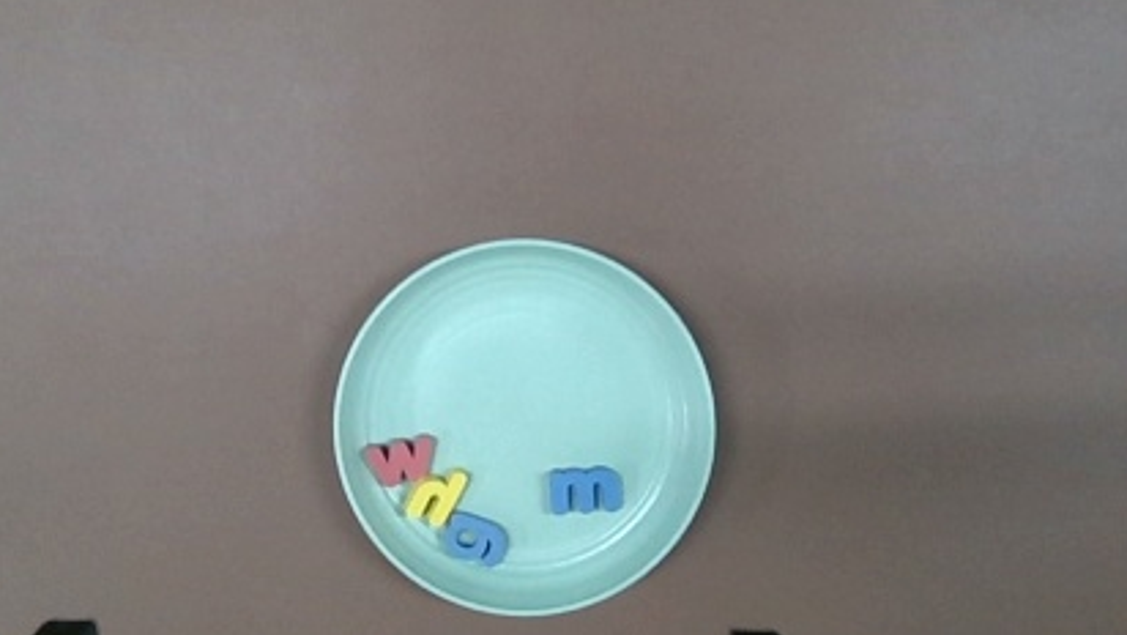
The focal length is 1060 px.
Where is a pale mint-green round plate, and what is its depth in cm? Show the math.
Location: (537, 354)
Edges: (335, 428), (715, 428)
Apparent span = 715 - 335 = 380 px
True span ~ 19.9 cm
Depth = focal length * true span / apparent span = 1060 * 19.9 / 380 = 55.5 cm
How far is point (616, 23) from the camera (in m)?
0.565
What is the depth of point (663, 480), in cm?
56.9
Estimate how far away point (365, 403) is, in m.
0.571
